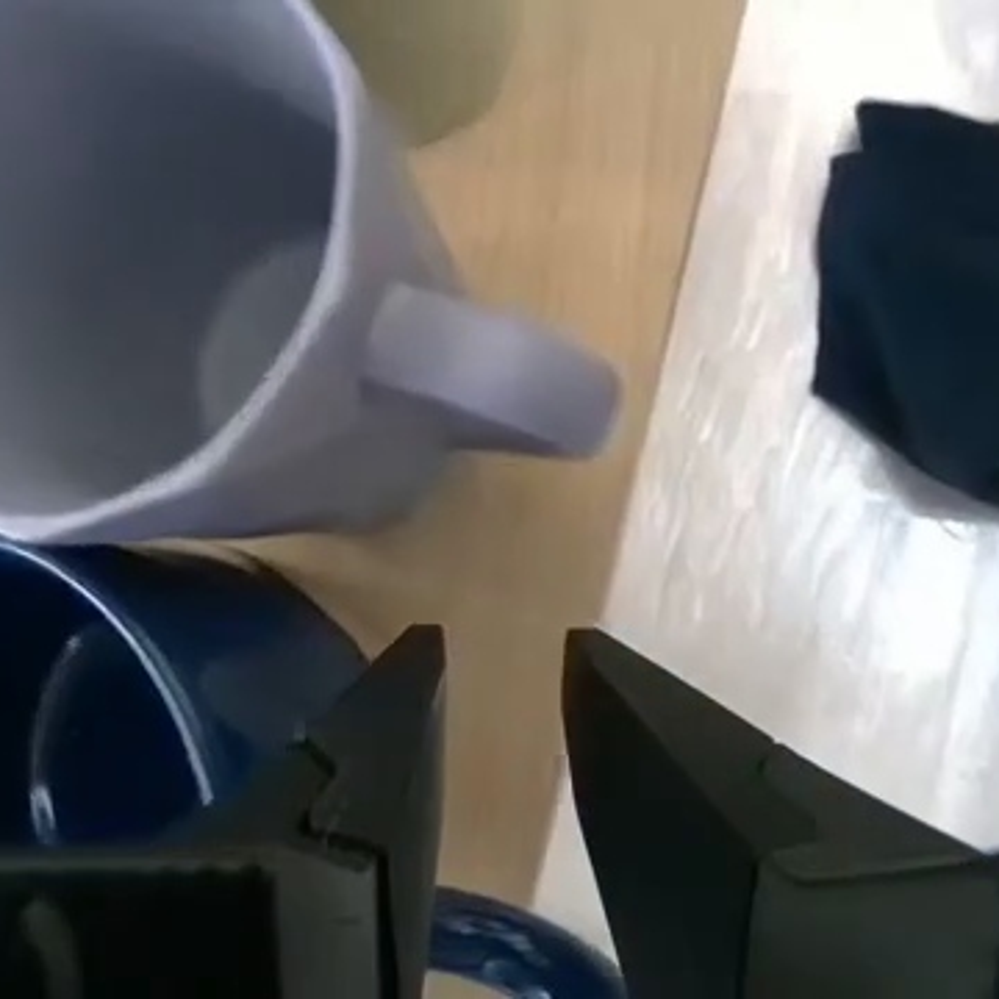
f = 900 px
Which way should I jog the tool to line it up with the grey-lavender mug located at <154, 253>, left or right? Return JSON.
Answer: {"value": "left"}
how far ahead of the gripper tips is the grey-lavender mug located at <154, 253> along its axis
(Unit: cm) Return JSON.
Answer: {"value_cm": 7.5}
